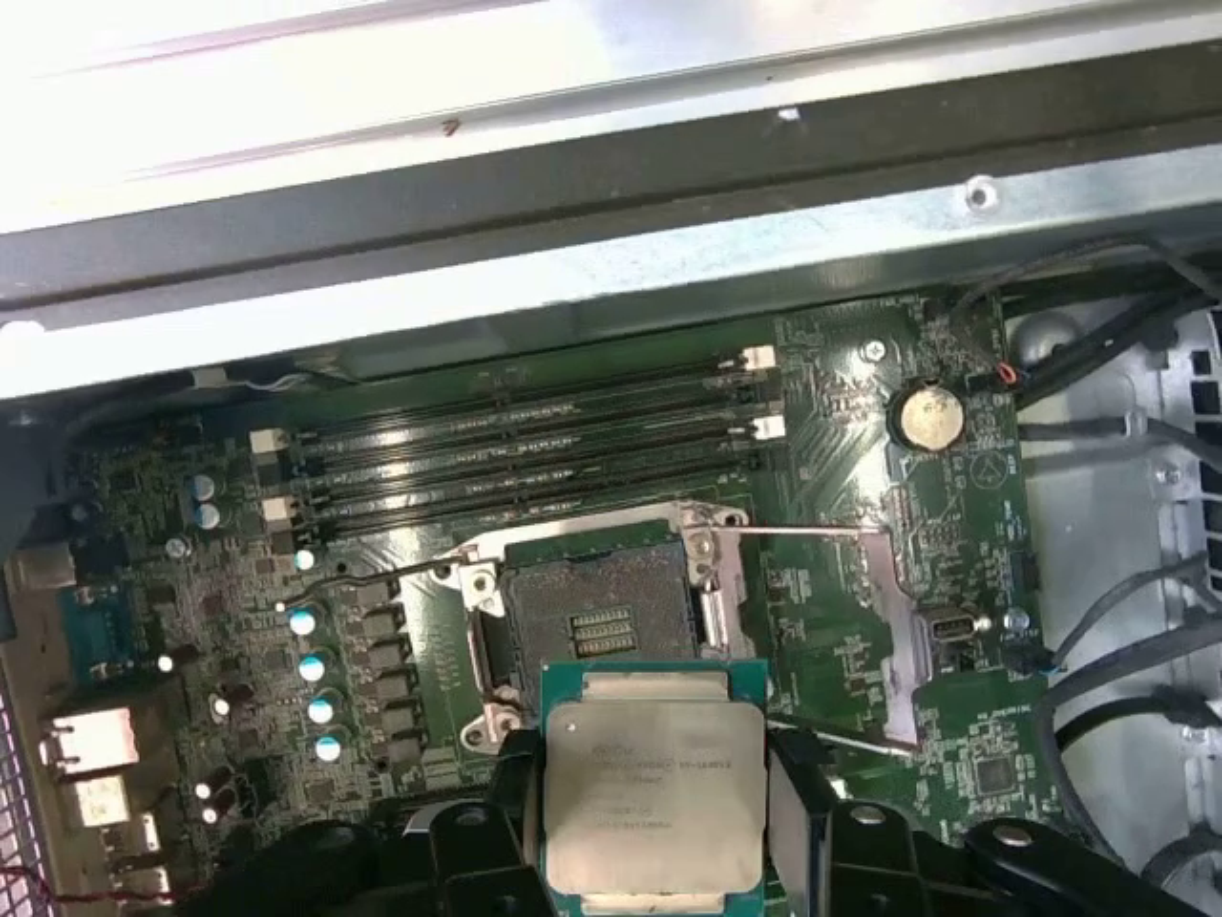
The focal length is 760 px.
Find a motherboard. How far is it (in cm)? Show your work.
Position in the image: (350, 572)
Opposite edges: (77, 681), (1031, 555)
Size in pixels = √((1031 − 77)² + (681 − 555)²) = 962 px
Real size ≈ 30.6 cm
Distance = focal length × real size / size in pixels = 760 × 30.6 / 962 = 24.2 cm
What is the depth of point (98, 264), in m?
0.088
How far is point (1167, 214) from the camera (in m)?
0.097
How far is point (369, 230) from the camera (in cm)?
8.8
